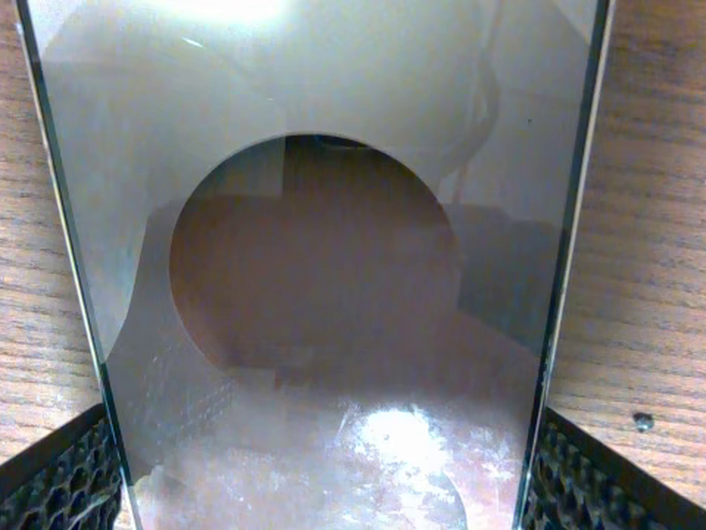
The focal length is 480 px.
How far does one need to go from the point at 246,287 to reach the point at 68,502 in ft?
0.15

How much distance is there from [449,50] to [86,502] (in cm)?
9.6

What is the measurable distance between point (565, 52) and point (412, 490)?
0.08 meters

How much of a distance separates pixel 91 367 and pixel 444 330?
67 millimetres

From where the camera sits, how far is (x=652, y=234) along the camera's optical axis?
84mm

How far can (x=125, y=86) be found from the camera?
70mm

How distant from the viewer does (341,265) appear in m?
0.08

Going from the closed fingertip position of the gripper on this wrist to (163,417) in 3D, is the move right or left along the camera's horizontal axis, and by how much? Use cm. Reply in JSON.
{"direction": "left", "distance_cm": 3.0}

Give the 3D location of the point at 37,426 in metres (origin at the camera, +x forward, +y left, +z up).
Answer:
(0.094, 0.065, -0.033)

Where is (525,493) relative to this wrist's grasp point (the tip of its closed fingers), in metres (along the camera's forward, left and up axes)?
(0.002, -0.041, -0.012)

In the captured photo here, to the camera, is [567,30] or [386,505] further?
[386,505]

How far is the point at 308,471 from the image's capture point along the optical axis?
93mm

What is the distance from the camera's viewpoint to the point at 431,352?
86 mm

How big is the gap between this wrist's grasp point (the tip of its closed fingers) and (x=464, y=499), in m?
0.03

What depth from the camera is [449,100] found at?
0.07 metres

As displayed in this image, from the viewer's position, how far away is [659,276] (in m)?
0.09

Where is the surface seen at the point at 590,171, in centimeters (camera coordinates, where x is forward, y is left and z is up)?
(7.9, -3.8, 1.5)

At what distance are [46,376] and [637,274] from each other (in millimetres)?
112

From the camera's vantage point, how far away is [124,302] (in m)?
0.08

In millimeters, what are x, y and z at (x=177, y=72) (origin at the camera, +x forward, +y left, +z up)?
(69, 26, 29)

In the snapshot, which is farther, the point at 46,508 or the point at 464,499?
the point at 464,499

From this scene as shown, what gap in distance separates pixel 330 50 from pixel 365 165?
0.68 inches

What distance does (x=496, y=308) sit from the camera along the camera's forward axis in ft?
0.28
